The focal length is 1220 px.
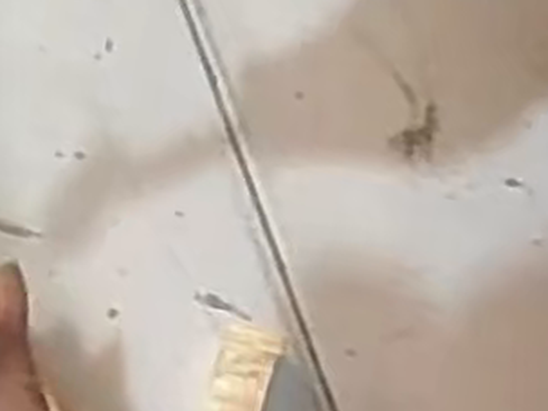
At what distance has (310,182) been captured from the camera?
602mm

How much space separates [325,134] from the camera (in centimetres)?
60.7

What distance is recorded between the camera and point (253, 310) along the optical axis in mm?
580

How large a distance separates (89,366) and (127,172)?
9.7 cm

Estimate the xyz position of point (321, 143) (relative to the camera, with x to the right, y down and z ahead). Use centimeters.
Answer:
(2.4, -3.1, 60.7)

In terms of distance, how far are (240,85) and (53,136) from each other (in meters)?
0.096

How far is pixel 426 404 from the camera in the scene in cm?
57.4

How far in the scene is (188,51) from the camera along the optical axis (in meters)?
0.610

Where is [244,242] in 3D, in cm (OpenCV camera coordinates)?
(-1.4, 1.8, 59.0)

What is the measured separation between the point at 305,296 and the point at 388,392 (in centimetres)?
5.9

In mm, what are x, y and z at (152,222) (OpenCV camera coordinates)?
(-59, 8, 590)

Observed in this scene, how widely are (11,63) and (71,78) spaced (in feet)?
0.102

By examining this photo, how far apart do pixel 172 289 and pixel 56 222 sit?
0.065 metres

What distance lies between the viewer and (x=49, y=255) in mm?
581

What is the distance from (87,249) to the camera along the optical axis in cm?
58.4

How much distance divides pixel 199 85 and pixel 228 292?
10.5cm

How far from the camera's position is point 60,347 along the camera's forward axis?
22.36 inches

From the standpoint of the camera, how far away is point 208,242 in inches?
23.17
